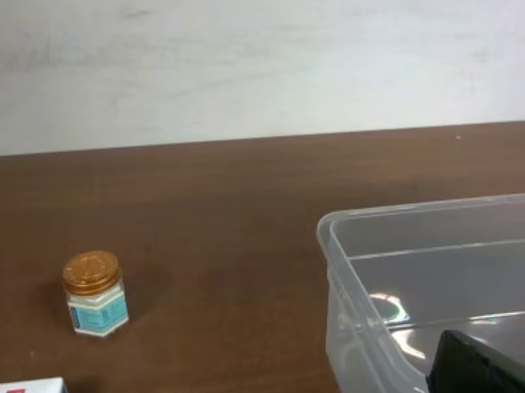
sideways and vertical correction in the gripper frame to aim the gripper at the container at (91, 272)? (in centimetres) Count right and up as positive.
(-8, -11)
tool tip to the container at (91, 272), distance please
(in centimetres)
23
